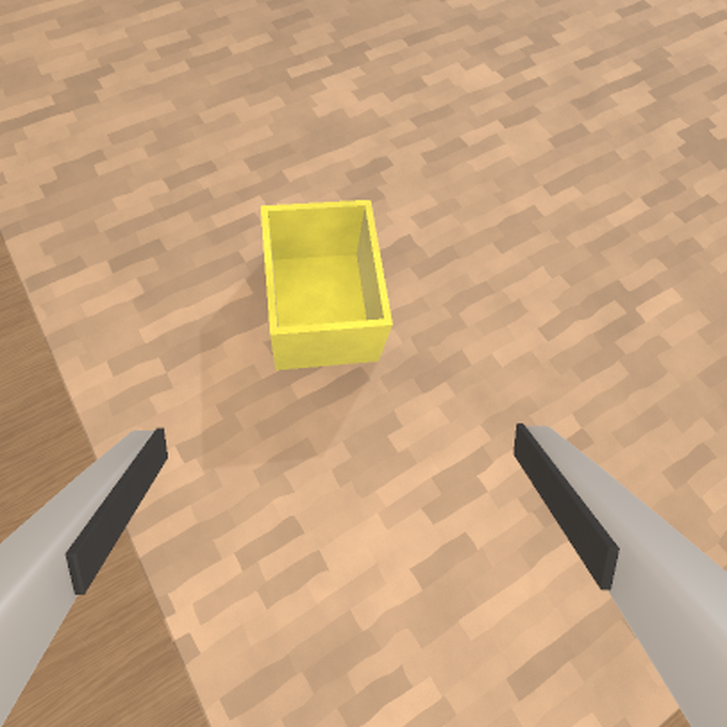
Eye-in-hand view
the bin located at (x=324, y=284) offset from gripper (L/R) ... left by 1.1 cm
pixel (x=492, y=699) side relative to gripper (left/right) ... right
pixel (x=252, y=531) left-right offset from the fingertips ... left by 6.0 cm
